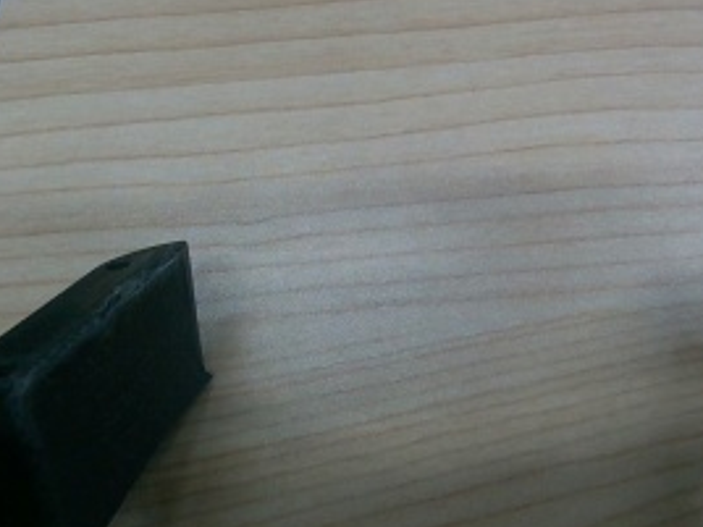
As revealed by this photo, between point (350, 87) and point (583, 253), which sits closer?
point (583, 253)

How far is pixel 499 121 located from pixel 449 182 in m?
0.019

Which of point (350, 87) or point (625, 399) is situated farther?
point (350, 87)

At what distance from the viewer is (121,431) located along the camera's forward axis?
0.072m

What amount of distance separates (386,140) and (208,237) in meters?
0.041

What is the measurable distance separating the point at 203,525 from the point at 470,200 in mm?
74

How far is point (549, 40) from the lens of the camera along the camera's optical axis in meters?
0.127

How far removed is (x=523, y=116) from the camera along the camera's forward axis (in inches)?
4.68

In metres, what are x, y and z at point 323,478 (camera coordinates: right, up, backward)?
(-0.004, -0.035, -0.095)

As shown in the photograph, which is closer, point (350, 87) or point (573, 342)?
point (573, 342)

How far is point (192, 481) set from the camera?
9.7cm

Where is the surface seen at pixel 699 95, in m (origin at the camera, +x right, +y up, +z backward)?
(0.077, 0.037, -0.117)

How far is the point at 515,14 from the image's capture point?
0.428ft

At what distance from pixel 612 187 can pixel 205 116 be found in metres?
0.087

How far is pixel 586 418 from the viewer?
9.3 cm

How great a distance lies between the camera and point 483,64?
125 millimetres

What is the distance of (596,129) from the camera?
11.6 cm

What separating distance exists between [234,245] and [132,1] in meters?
0.072

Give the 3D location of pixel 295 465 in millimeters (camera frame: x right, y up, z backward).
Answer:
(-9, -33, -96)

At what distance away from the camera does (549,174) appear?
0.113 meters

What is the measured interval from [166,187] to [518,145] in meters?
0.073
